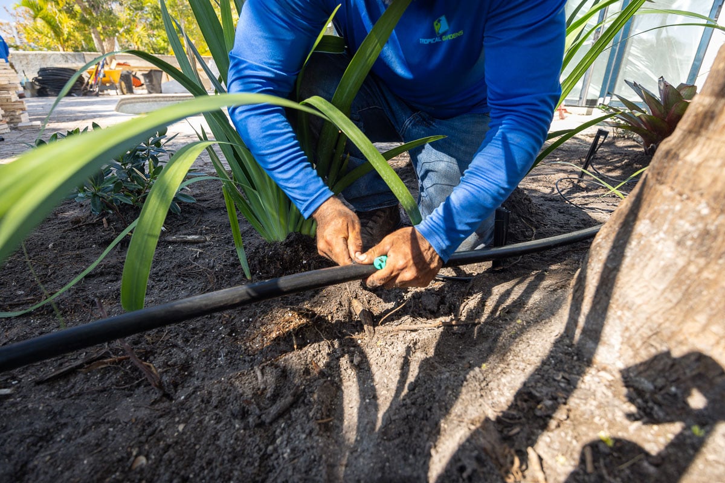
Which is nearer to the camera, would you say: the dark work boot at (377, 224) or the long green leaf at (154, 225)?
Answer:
That's the long green leaf.
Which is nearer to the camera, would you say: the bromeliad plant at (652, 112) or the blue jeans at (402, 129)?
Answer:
That's the blue jeans.
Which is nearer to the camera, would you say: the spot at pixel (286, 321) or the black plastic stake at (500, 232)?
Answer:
That's the spot at pixel (286, 321).
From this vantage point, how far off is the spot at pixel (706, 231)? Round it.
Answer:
52 centimetres from the camera.
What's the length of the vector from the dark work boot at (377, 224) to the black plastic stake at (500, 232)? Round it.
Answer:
Approximately 30 centimetres.
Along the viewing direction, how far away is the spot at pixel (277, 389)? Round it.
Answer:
Roughly 67 centimetres from the viewpoint.
